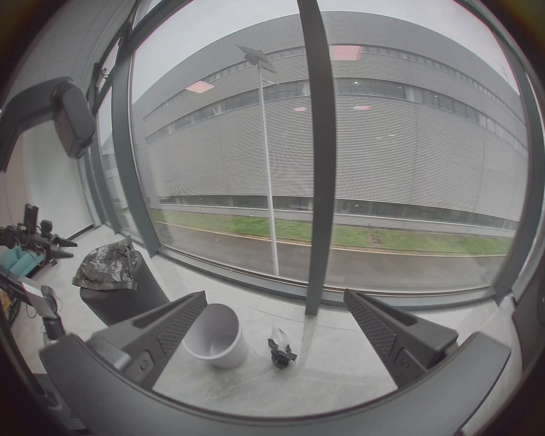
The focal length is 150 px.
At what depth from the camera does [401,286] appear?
0.564m

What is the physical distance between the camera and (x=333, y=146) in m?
0.355

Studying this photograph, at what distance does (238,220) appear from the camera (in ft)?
2.481

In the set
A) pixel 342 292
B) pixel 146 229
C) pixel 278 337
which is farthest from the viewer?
pixel 146 229

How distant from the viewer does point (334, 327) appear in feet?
1.832

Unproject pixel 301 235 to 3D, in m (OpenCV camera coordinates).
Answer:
(0.134, 0.072, 0.656)

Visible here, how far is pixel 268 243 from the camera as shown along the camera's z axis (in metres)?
0.745

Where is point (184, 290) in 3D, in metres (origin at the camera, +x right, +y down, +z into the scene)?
(-0.576, 0.467, 0.827)

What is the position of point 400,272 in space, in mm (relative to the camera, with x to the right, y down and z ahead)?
(615, 255, 541)

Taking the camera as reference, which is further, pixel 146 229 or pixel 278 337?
pixel 146 229

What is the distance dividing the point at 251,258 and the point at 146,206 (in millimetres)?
1081

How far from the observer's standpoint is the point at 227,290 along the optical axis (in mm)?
833

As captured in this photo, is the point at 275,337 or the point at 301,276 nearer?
the point at 275,337

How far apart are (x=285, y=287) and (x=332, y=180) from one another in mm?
628

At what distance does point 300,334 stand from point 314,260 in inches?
14.69

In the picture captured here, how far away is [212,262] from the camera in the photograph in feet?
3.293

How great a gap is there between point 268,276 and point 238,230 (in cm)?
32.4

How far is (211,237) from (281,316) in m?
0.609

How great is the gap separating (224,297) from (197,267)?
1.134ft

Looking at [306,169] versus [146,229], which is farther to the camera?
[146,229]

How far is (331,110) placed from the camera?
12.57 inches

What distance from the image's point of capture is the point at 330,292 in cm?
70.5

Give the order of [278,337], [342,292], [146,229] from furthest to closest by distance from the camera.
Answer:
1. [146,229]
2. [342,292]
3. [278,337]
